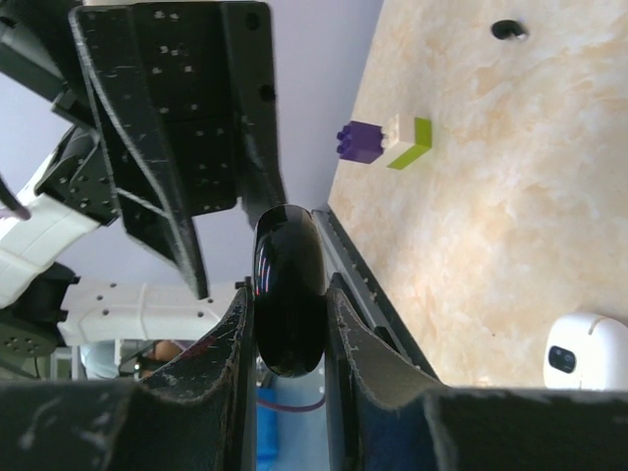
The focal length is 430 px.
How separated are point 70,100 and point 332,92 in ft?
1.701

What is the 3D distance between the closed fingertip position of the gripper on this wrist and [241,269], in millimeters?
703

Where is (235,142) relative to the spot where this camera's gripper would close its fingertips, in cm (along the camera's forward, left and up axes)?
(5.5, 3.2, 6.6)

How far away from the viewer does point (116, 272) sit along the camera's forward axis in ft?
2.548

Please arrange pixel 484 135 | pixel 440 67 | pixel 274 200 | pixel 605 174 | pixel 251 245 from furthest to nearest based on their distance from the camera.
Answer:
1. pixel 251 245
2. pixel 440 67
3. pixel 484 135
4. pixel 605 174
5. pixel 274 200

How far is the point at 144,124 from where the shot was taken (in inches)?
6.60

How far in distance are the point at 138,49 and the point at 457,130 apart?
1.003 ft

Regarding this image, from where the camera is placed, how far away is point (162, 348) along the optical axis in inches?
31.80

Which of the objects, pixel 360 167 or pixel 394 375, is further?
pixel 360 167

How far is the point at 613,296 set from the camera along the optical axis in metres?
0.232

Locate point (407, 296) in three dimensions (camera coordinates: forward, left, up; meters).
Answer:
(0.440, -0.096, -0.063)

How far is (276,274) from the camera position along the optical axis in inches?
4.66

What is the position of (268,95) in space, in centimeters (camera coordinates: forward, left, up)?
(19.2, 2.1, 6.3)

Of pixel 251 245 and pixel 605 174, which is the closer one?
pixel 605 174

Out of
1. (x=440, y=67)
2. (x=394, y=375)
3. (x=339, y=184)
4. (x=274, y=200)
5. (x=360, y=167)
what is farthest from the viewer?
(x=339, y=184)

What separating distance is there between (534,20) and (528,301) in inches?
8.35

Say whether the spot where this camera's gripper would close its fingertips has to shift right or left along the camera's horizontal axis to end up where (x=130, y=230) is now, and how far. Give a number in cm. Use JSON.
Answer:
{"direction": "left", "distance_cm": 8.2}

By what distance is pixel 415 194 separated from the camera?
454 millimetres

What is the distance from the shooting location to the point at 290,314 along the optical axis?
114 mm

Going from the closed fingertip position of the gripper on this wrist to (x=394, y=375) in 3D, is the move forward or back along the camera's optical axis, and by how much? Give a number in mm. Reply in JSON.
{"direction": "back", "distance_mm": 71}

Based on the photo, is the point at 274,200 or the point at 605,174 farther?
the point at 605,174

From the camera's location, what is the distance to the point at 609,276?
0.236 m

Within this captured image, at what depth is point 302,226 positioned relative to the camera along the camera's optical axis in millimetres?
127

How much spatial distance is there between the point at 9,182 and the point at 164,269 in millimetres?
286

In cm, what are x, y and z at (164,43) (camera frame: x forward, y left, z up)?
(18.0, 6.4, 8.2)

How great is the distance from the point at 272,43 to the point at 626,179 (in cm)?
20.4

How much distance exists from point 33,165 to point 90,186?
0.480 meters
